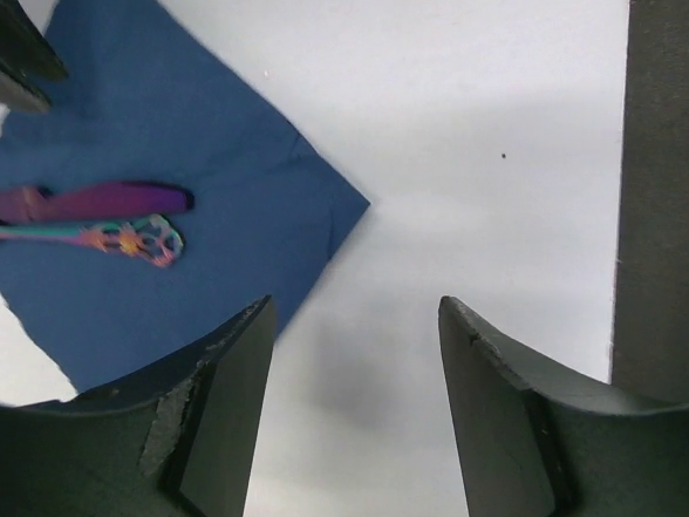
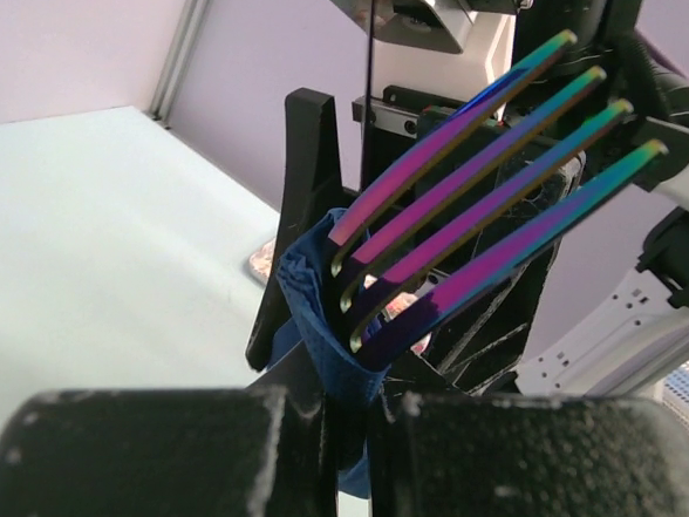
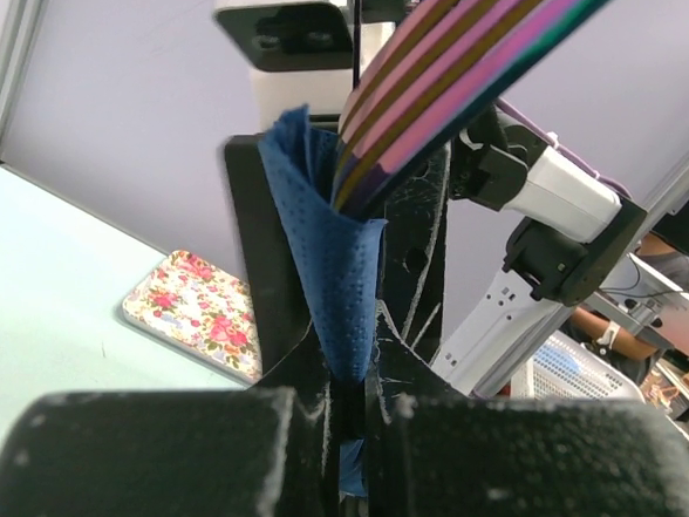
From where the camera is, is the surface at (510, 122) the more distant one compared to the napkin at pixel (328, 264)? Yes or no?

Yes

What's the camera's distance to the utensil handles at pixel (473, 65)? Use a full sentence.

The depth of the utensil handles at pixel (473, 65) is 0.057 m.

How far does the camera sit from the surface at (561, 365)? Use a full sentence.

The estimated depth of the surface at (561, 365) from the camera is 1.156 m.

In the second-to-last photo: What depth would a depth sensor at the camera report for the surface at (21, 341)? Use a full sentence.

The photo places the surface at (21, 341) at a depth of 0.435 m.

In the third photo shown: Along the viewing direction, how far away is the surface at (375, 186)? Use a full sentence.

The photo places the surface at (375, 186) at a depth of 0.068 m.

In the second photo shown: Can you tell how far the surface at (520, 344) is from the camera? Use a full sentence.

Looking through the camera, the surface at (520, 344) is about 0.197 m away.

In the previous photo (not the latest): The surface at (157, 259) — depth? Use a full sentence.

Relative to the camera, the surface at (157, 259) sits at a depth of 0.600 m.

